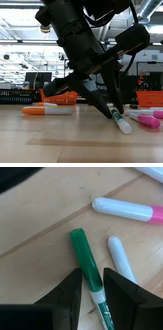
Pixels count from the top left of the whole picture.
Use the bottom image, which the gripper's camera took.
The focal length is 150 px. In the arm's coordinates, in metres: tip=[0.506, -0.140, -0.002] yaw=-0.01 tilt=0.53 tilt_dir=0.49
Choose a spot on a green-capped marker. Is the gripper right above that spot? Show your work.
Green-capped marker: at (86, 257)
Where the gripper would land: (93, 275)
Gap right in the image ≈ -0.009 m
Gap up in the image ≈ 0.015 m
Image right, in the arm's axes = (cos(yaw), sin(yaw)) = (cos(-0.01), sin(-0.01)) = (1.000, -0.010)
Image up, in the arm's axes = (-sin(yaw), cos(yaw)) = (0.010, 1.000)
Move = gap right * image right + gap up * image up = -0.009 * (1.000, -0.010) + 0.015 * (0.010, 1.000) = (-0.009, 0.015) m
New position = tip + move = (0.506, -0.140) + (-0.009, 0.015) = (0.497, -0.125) m
Distance to move = sqrt((-0.009)^2 + 0.015^2) = 0.017 m
Lined up (within 0.02 m)? 0.017 < 0.02, so yes
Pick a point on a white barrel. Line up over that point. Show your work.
White barrel: at (120, 259)
Where the gripper would land: (93, 275)
Gap right in the image ≈ 0.020 m
Gap up in the image ≈ 0.011 m
Image right, in the arm's axes = (cos(yaw), sin(yaw)) = (cos(-0.01), sin(-0.01)) = (1.000, -0.010)
Image up, in the arm's axes = (-sin(yaw), cos(yaw)) = (0.010, 1.000)
Move = gap right * image right + gap up * image up = 0.020 * (1.000, -0.010) + 0.011 * (0.010, 1.000) = (0.020, 0.011) m
New position = tip + move = (0.506, -0.140) + (0.020, 0.011) = (0.526, -0.129) m
Distance to move = sqrt(0.020^2 + 0.011^2) = 0.023 m
Already lined up (within 0.02 m)? 0.023 >= 0.02, so no
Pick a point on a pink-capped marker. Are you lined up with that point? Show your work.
Pink-capped marker: at (136, 211)
Where the gripper would land: (93, 275)
Gap right in the image ≈ 0.034 m
Gap up in the image ≈ 0.048 m
Image right, in the arm's axes = (cos(yaw), sin(yaw)) = (cos(-0.01), sin(-0.01)) = (1.000, -0.010)
Image up, in the arm's axes = (-sin(yaw), cos(yaw)) = (0.010, 1.000)
Move = gap right * image right + gap up * image up = 0.034 * (1.000, -0.010) + 0.048 * (0.010, 1.000) = (0.034, 0.048) m
New position = tip + move = (0.506, -0.140) + (0.034, 0.048) = (0.540, -0.092) m
Distance to move = sqrt(0.034^2 + 0.048^2) = 0.059 m
Lined up (within 0.02 m)? 0.059 >= 0.02, so no
